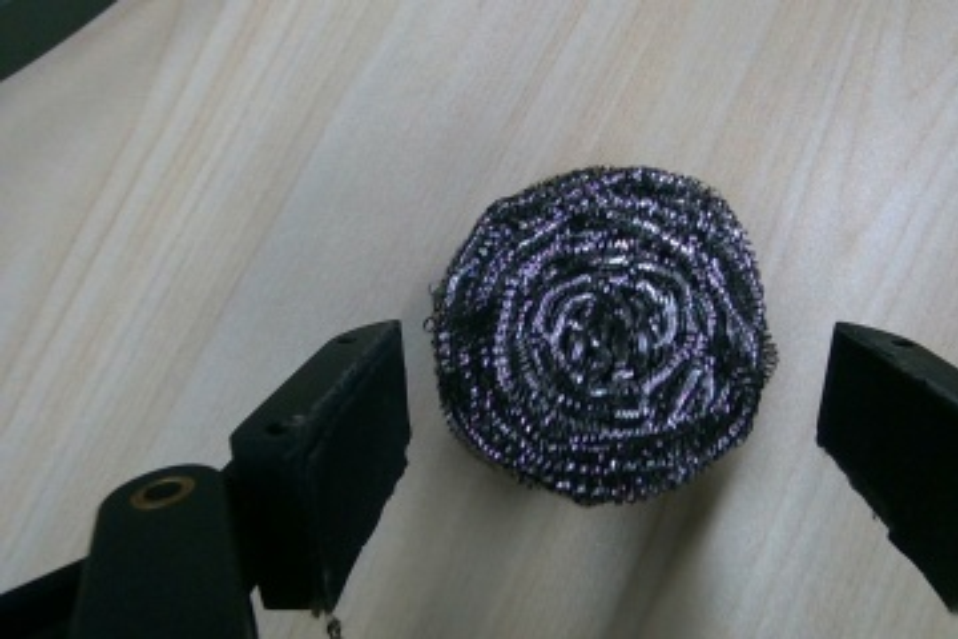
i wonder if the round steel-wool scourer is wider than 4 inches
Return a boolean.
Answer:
False
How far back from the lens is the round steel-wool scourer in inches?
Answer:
3.4
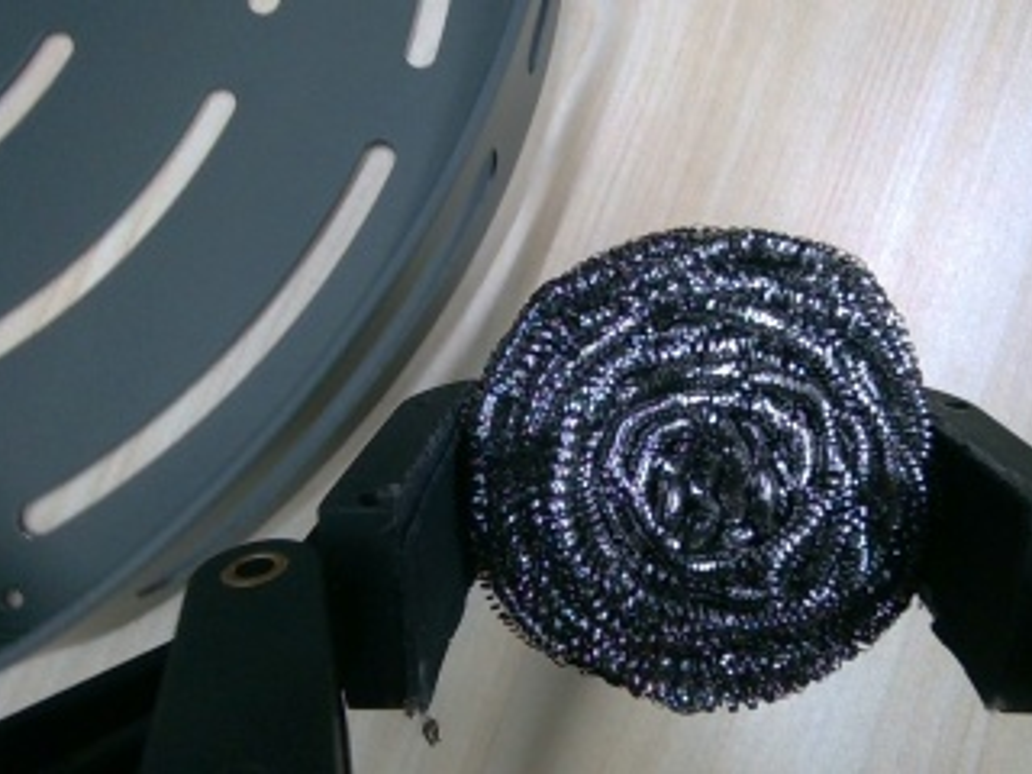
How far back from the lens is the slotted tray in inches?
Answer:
6.5
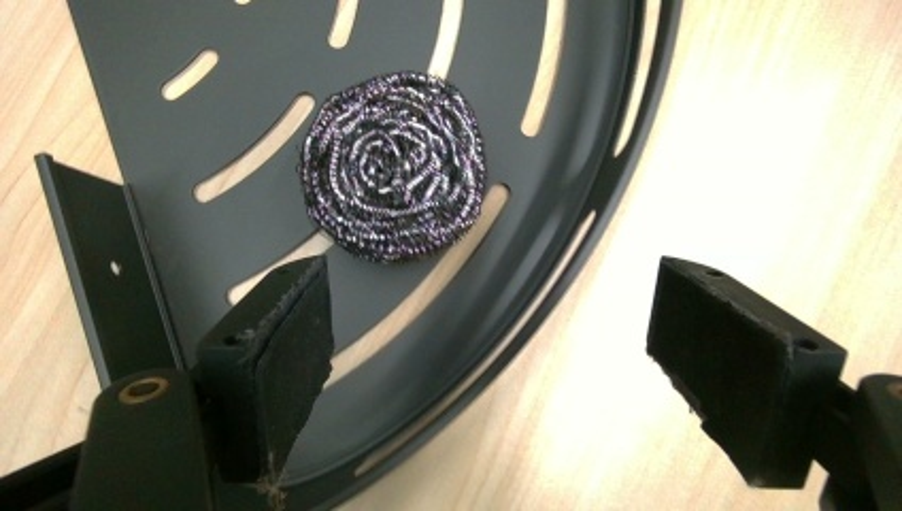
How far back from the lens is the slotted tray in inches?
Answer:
6.7
